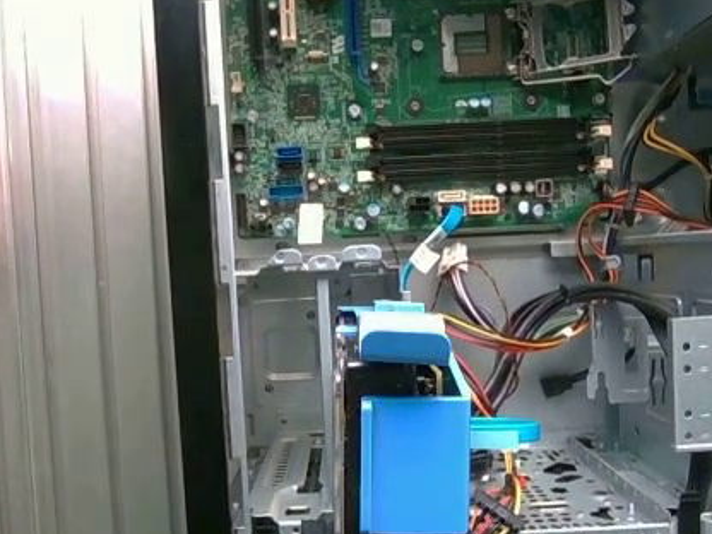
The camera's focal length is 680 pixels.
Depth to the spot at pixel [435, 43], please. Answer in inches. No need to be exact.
The spot at pixel [435, 43] sits about 17 in away.
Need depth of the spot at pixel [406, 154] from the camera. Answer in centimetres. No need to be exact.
The depth is 44 cm.
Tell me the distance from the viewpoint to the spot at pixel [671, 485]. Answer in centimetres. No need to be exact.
The depth is 37 cm.
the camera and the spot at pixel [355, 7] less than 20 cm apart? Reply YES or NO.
NO
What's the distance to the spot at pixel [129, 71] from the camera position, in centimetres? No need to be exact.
I'd say 46 cm.
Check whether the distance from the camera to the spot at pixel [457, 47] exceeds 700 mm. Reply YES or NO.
NO
